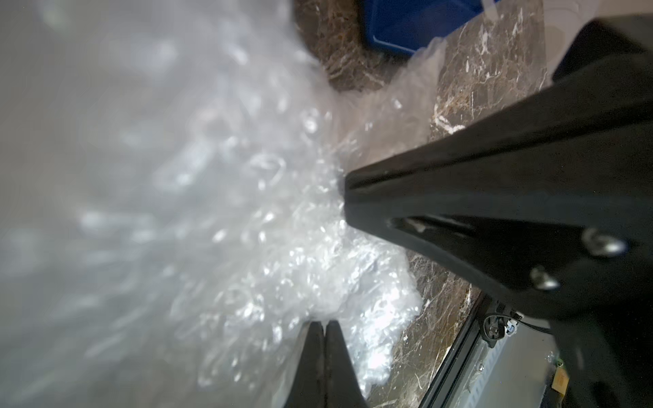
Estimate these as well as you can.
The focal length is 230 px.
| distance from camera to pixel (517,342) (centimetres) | 40.6 |
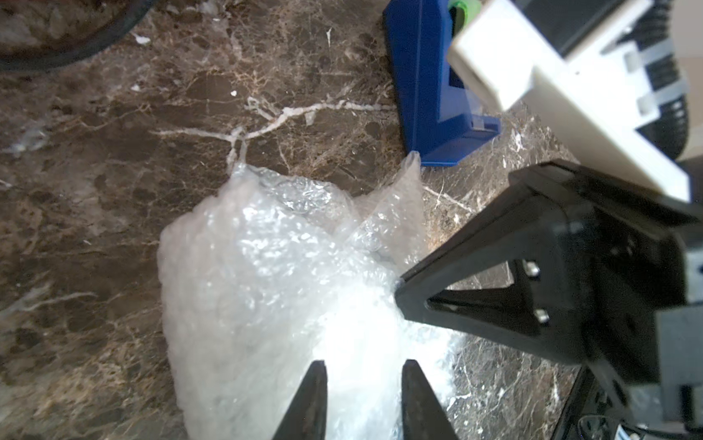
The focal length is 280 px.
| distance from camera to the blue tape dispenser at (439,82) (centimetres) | 22.2 |
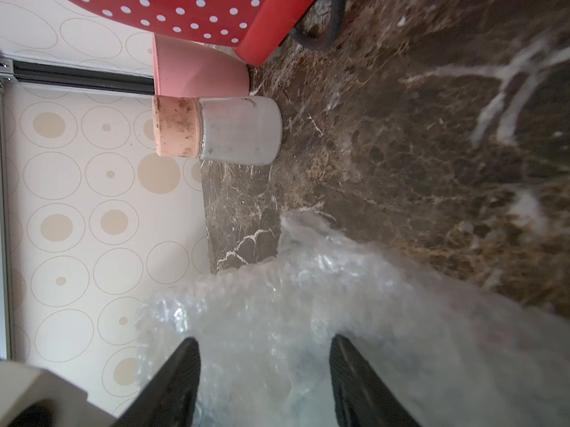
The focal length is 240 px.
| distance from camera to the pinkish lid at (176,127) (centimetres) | 18.9 |
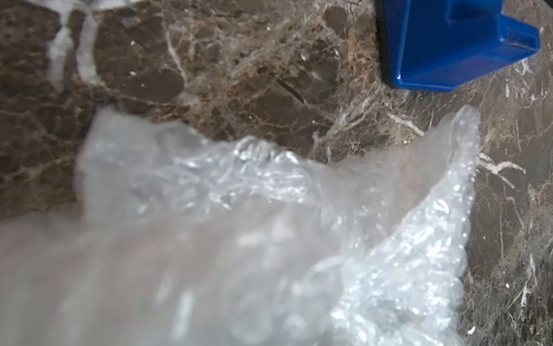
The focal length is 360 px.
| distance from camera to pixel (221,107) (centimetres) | 15.4 |
